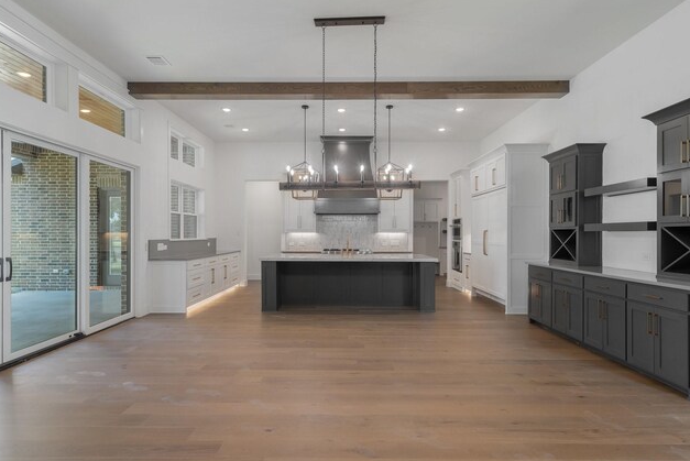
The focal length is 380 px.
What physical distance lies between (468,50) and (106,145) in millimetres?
4794

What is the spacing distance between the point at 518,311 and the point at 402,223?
3724 millimetres

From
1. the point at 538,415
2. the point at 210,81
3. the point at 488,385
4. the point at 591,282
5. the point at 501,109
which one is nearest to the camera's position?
the point at 538,415

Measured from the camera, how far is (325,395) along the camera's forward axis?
3067 millimetres

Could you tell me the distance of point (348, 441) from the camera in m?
2.41

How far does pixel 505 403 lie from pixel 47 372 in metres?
4.05

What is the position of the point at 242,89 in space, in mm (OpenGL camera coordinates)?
(-1503, 2070, -5647)

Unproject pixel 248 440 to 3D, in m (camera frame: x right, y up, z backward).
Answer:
(-0.61, -1.32, -2.42)

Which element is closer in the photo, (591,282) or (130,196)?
(591,282)

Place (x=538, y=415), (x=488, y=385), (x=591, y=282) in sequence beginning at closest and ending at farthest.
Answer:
(x=538, y=415) → (x=488, y=385) → (x=591, y=282)

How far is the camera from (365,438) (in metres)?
2.44

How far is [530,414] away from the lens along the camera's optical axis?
2.75 metres

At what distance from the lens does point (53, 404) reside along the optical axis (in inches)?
115

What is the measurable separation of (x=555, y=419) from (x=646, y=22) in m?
4.13

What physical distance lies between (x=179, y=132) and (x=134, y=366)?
4972mm

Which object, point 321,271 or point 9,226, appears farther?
point 321,271

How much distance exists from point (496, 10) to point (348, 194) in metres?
5.44

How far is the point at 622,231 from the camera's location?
4342 millimetres

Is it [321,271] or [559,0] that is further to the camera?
[321,271]

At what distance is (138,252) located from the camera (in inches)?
231

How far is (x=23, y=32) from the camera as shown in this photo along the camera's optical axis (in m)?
3.80

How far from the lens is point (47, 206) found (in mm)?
4252

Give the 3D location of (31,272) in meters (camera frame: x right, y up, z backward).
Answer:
(-3.30, -0.44, -4.05)
